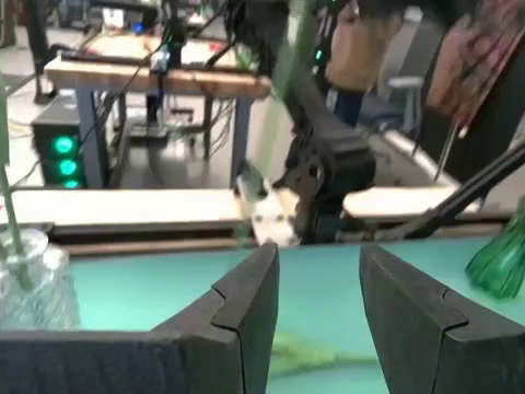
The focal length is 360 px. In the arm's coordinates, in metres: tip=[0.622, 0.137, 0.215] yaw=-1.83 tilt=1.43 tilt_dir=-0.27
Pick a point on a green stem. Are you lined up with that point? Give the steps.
Green stem: pixel (8, 193)
Spot straight below the gripper: below the picture
Offset right in the picture ≈ -0.163 m
Offset up in the picture ≈ 0.083 m
Picture right, in the arm's axes = (cos(yaw), sin(yaw)) = (cos(-1.83), sin(-1.83)) = (-0.256, -0.967)
Picture up, in the arm's axes = (-sin(yaw), cos(yaw)) = (0.967, -0.256)
Move = offset right × picture right + offset up × picture up = -0.163 × (-0.256, -0.967) + 0.083 × (0.967, -0.256) = (0.122, 0.136) m
Goal = tip + move = (0.622, 0.137) + (0.122, 0.136) = (0.744, 0.273) m
Length of the move = √(0.122² + 0.136²) = 0.183 m
Lined up (within 0.02 m)? 0.183 ≥ 0.02, so no
